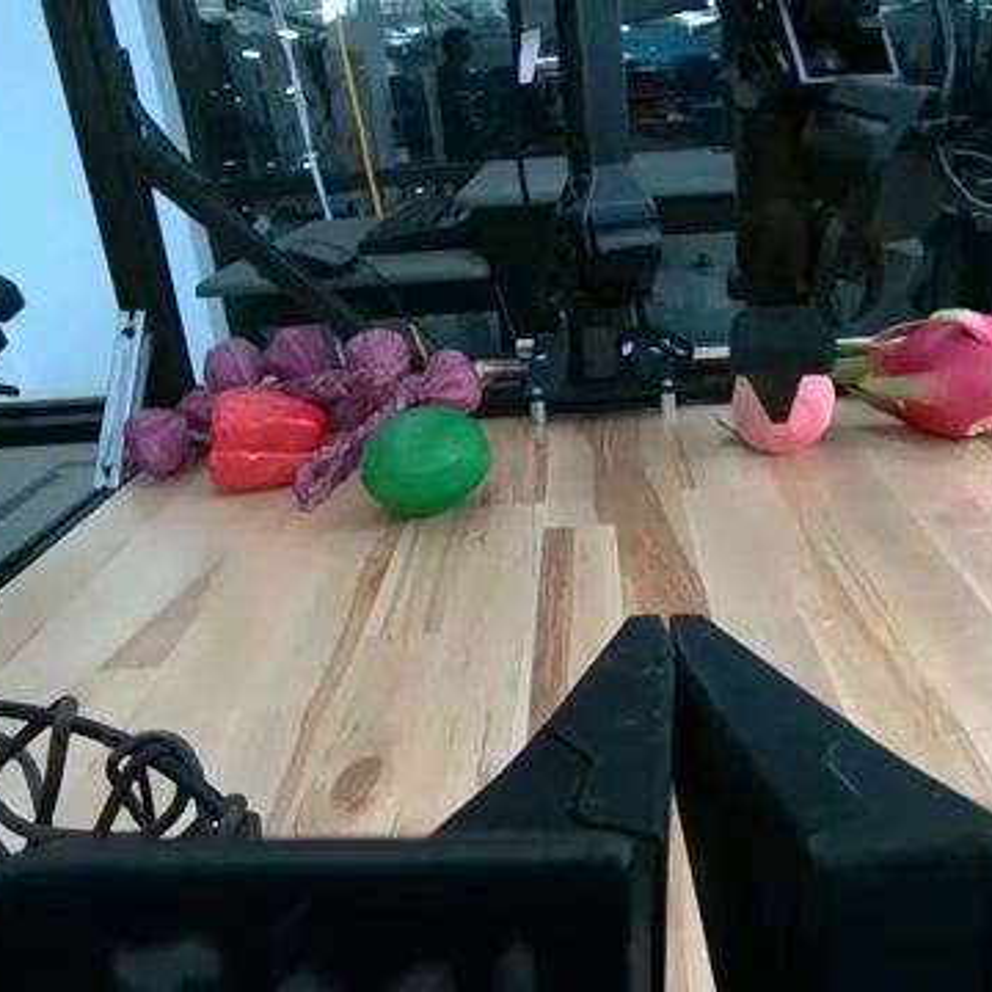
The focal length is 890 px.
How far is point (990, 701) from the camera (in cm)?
37.1
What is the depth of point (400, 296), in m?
1.08
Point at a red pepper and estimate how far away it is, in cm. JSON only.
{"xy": [265, 425], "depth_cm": 61.5}
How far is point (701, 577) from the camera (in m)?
0.48
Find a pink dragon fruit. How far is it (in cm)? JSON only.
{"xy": [957, 370], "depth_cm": 60.6}
